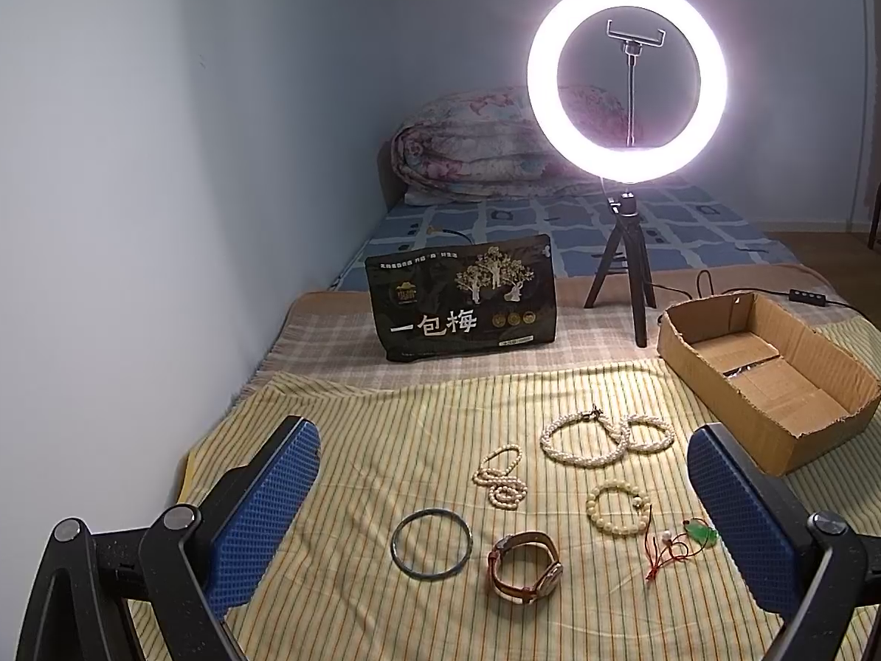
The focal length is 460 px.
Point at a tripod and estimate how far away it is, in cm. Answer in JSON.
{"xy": [626, 214], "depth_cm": 58.5}
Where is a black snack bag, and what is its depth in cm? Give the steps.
Location: (446, 300)
Opposite edges: (373, 310), (554, 287)
Size in the image = √((554 − 373)² + (310 − 287)²) = 182 px
Real size ≈ 23.6 cm
Depth = focal length × real size ÷ size in the image = 460 × 23.6 ÷ 182 = 59.6 cm
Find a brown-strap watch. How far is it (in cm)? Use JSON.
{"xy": [519, 593], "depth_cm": 28.7}
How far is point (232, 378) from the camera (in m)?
0.530
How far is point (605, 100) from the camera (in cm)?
125.3
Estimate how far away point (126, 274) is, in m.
0.343
